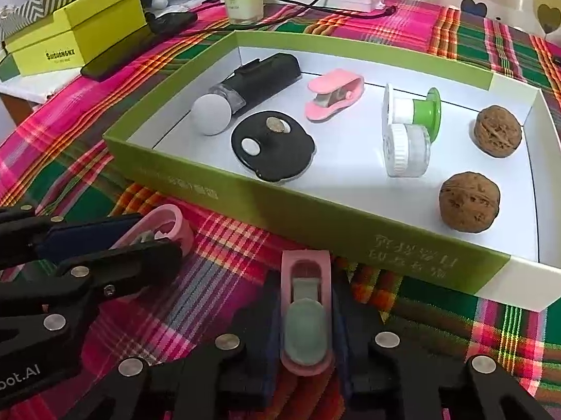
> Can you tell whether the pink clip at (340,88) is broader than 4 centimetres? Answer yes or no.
no
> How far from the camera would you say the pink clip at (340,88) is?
19.5 centimetres
